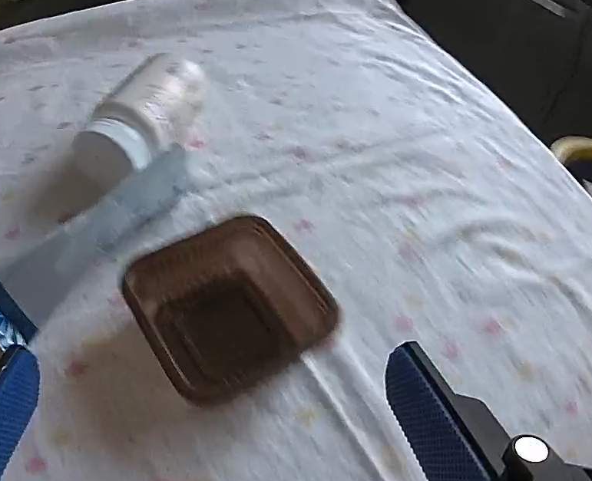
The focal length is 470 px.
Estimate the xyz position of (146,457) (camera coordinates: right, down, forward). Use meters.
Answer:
(-0.052, 0.082, 0.156)

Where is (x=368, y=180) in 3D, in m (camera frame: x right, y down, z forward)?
(0.043, -0.035, 0.274)

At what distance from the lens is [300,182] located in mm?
264

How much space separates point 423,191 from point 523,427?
147mm

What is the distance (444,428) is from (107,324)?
152 millimetres

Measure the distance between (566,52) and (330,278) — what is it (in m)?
0.755

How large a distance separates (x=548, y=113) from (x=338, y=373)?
2.657 ft

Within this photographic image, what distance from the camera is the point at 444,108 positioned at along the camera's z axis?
344mm

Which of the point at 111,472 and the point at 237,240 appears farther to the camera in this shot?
the point at 237,240

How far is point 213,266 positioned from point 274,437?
7.7 centimetres

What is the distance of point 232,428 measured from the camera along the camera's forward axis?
170 millimetres

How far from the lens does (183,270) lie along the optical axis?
0.627 ft

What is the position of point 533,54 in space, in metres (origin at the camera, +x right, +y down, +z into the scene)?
(0.458, -0.332, 0.755)

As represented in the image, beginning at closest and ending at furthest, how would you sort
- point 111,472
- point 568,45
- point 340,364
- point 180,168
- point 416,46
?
point 111,472, point 340,364, point 180,168, point 416,46, point 568,45

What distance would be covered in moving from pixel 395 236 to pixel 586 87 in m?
0.702

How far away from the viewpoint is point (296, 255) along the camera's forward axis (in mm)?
193

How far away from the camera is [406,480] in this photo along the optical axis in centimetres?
16.6

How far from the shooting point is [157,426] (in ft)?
0.542

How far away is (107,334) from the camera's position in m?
0.186

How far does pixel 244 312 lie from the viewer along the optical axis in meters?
0.204

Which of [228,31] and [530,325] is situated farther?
[228,31]

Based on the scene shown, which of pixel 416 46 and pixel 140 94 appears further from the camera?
pixel 416 46

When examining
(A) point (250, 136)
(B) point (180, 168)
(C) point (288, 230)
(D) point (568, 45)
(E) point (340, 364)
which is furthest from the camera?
(D) point (568, 45)
